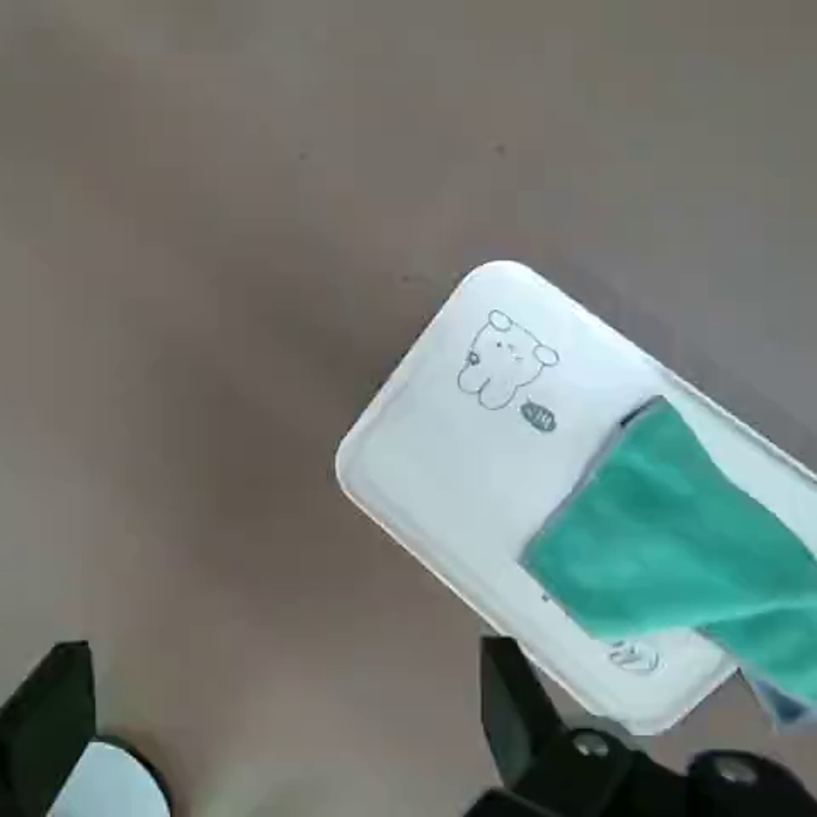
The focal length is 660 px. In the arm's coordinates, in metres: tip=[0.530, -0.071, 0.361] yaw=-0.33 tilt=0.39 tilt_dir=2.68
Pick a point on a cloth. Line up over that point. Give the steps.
Cloth: at (683, 562)
Going straight down, the gripper lands at: (500, 454)
Error right in the picture: about 0.118 m
Error up in the picture: about -0.058 m
Picture right, in the arm's axes = (cos(yaw), sin(yaw)) = (cos(-0.33), sin(-0.33)) = (0.946, -0.324)
Picture up, in the arm's axes = (-sin(yaw), cos(yaw)) = (0.324, 0.946)
Move = error right * picture right + error up * picture up = 0.118 * (0.946, -0.324) + (-0.058) * (0.324, 0.946) = (0.093, -0.093) m
Goal = tip + move = (0.530, -0.071) + (0.093, -0.093) = (0.623, -0.164) m
Length of the move = sqrt(0.093^2 + (-0.093)^2) = 0.132 m
Lined up already (within 0.02 m)? 0.132 >= 0.02, so no
